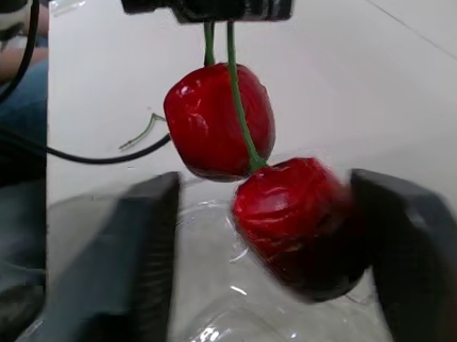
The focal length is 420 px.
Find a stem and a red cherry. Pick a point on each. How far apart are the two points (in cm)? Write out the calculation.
Stem: at (256, 160), depth ≈ 9.4 cm
Red cherry: at (294, 216), depth ≈ 7.7 cm
Difference across the image ≈ 1.2 cm
Depth difference = 9.4 - 7.7 = 1.7 cm
Total distance = √(difference across the image² + depth difference²) = √(1.2² + 1.7²) = 2.1 cm
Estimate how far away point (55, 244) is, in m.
0.319
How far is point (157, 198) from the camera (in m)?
0.083
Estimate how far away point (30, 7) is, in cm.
26.6
